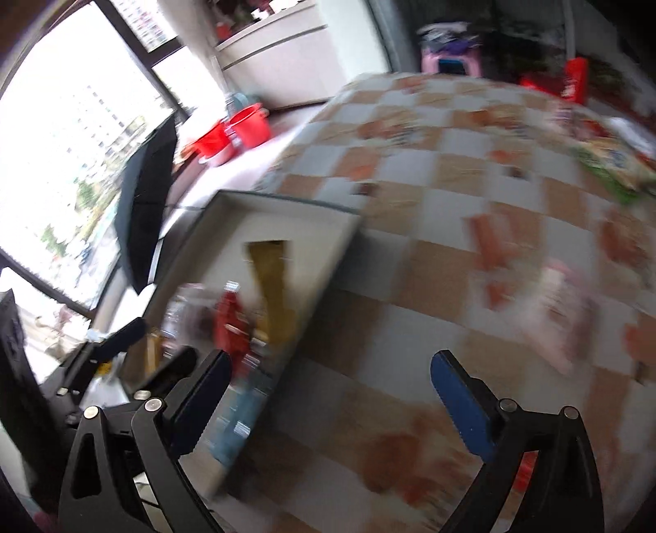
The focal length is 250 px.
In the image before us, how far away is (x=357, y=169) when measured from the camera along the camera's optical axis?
0.280m

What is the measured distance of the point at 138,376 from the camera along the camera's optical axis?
0.796 feet

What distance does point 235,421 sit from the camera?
0.167 meters

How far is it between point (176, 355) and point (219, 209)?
23.4 cm

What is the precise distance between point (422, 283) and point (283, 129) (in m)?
1.827

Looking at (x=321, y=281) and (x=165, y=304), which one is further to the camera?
(x=165, y=304)

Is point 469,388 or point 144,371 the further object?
point 144,371

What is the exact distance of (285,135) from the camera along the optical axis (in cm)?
152.3

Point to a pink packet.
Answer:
(554, 312)

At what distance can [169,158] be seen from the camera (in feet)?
3.710

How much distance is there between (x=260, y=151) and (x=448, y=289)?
171.2cm

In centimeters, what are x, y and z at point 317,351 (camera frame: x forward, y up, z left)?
(19.8, -5.7, 1.1)

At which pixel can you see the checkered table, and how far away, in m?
(451,197), 0.219 m

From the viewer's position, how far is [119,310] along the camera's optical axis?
1384 millimetres

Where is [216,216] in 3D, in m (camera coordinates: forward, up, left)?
(0.299, 0.084, 0.150)

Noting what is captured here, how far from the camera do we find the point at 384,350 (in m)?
0.180

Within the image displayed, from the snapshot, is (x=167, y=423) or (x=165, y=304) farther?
(x=165, y=304)

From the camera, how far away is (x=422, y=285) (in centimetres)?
19.2

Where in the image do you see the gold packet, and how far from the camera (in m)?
[275, 287], 0.197 m

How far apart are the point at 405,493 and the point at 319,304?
0.168 metres
